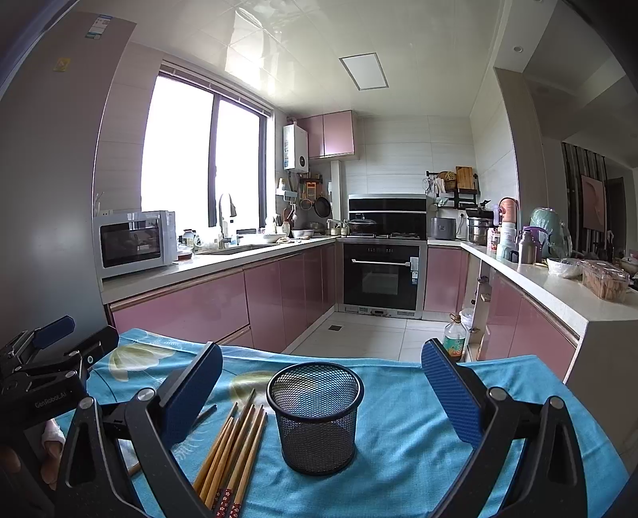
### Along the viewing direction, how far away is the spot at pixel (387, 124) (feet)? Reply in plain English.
That's 7.9 feet.

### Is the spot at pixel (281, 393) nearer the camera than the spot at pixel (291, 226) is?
Yes

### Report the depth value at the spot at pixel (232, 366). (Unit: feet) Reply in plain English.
The depth is 1.3 feet.

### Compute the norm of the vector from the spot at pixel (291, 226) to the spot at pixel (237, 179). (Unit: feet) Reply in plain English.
2.5 feet

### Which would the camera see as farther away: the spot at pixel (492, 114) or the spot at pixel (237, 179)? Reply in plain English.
The spot at pixel (237, 179) is further.

